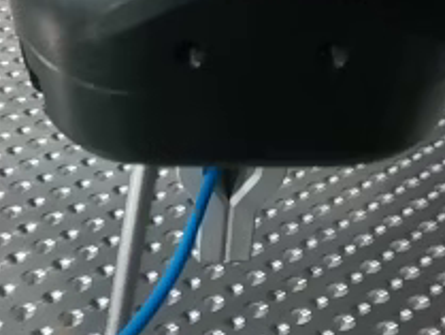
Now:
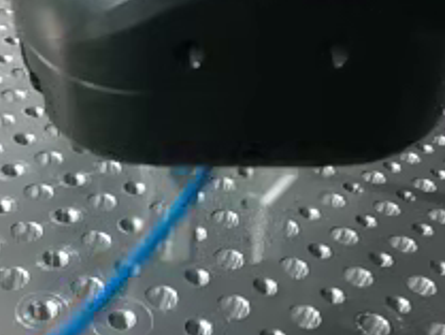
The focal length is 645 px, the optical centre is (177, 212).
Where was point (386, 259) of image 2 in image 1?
out of view
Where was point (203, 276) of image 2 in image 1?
out of view
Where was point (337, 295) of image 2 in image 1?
out of view
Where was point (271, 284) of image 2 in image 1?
out of view
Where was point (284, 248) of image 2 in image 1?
out of view
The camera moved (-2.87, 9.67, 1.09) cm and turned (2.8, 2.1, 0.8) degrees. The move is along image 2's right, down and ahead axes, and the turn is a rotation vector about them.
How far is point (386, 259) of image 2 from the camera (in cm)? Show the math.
Match in image 1: out of view, so can't triangulate
Depth: about 20.8 cm
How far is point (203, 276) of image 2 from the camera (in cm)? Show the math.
Match in image 1: out of view, so can't triangulate
Depth: about 18.5 cm
